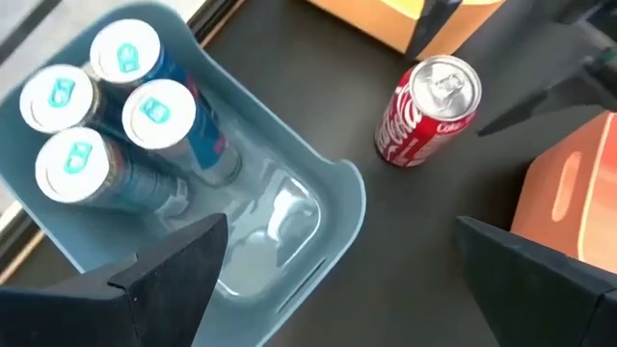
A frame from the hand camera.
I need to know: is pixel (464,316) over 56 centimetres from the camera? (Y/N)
N.
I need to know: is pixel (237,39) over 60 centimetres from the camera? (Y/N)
N.
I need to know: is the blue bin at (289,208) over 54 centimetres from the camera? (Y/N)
N.
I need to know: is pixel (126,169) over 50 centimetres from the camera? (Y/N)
N.
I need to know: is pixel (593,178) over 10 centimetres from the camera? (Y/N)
Y.
